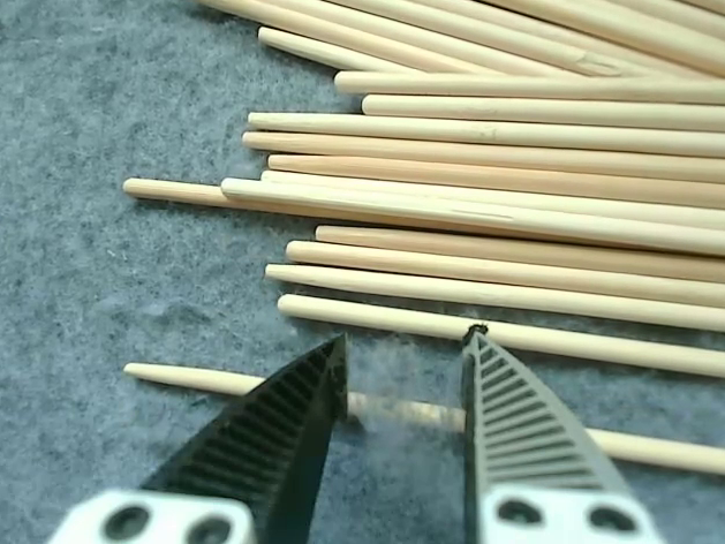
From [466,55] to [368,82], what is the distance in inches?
1.04

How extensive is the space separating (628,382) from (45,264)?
0.168 m

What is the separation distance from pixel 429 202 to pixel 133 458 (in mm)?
110

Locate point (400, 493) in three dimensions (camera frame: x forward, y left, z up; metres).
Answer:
(0.134, -0.010, -0.057)

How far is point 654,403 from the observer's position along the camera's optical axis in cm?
12.3

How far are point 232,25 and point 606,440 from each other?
0.499 ft

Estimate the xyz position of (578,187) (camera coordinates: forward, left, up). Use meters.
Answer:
(0.126, -0.052, 0.020)

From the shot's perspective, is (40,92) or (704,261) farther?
(40,92)

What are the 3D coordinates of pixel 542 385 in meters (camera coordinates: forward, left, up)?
(0.099, -0.034, -0.021)

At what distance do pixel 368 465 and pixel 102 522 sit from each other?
77mm

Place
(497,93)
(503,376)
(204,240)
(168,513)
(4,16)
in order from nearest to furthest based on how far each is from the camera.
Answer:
(168,513)
(503,376)
(497,93)
(204,240)
(4,16)

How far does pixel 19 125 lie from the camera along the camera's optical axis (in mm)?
169

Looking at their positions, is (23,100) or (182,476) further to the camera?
(23,100)

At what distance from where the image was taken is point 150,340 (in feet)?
0.497

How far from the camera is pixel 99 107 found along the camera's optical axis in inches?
6.42

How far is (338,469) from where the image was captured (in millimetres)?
137

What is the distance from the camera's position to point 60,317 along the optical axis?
0.159 meters

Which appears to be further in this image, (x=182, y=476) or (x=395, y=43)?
(x=395, y=43)

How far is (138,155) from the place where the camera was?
0.159m

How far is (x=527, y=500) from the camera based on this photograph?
69 millimetres

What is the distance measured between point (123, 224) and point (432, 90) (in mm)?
99

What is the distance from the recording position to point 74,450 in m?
0.153

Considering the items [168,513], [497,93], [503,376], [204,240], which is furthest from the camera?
[204,240]
